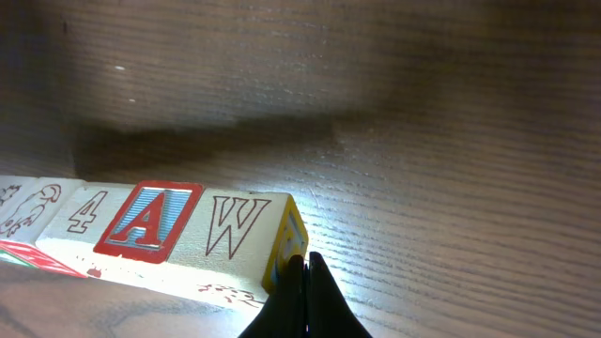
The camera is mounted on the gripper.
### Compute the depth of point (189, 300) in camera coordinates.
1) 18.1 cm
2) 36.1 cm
1

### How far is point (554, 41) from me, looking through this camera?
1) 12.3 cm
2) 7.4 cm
1

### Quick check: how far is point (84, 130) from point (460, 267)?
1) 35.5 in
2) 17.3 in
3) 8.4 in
3

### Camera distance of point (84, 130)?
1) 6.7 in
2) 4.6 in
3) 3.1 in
1

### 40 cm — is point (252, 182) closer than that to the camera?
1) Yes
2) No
1

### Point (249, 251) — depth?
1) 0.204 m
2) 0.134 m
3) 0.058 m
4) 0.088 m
4

